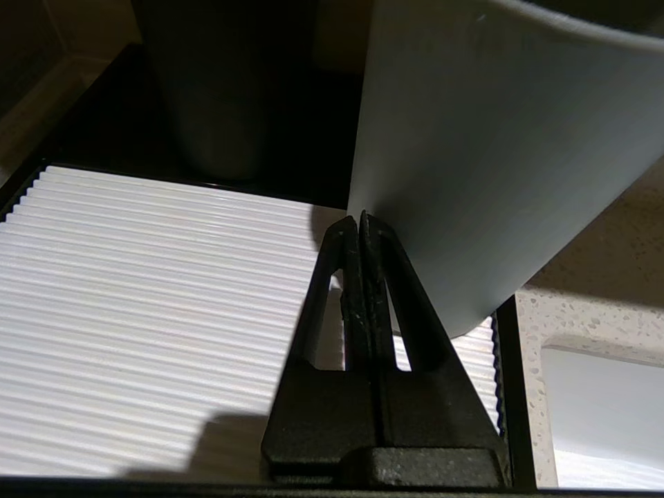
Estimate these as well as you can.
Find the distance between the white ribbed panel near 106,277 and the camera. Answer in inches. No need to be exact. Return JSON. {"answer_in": 6}
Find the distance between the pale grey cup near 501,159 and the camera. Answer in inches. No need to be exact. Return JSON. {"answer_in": 4}
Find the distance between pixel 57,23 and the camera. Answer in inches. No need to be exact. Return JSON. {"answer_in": 11}
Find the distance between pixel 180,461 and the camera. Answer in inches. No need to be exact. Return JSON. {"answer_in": 5}
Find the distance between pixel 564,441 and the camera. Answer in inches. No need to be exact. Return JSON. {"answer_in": 11}
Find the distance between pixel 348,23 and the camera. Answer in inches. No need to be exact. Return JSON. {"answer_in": 10}
